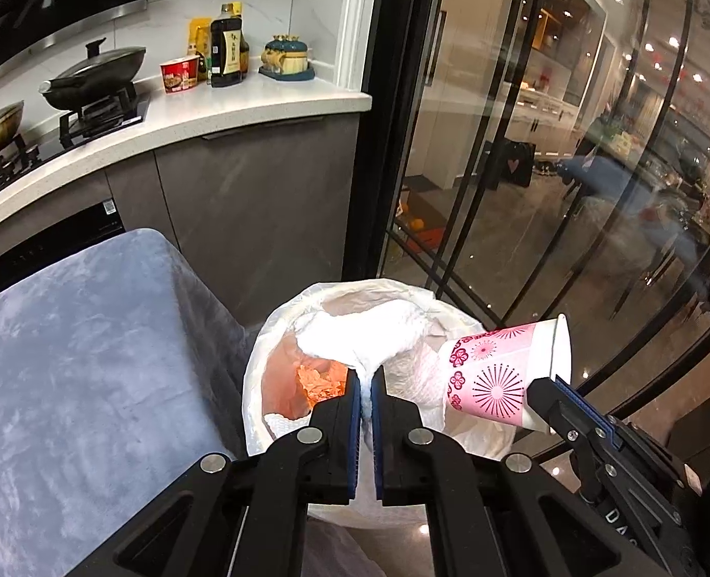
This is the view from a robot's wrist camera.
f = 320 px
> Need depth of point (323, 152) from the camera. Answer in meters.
approx. 0.752 m
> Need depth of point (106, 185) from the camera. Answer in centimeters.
approx. 48.9 cm
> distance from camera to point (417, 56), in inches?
approx. 21.3 in
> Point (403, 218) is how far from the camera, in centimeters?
approx. 84.3 cm
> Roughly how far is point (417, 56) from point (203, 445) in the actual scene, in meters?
approx. 0.758 m
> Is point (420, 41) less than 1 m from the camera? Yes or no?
yes
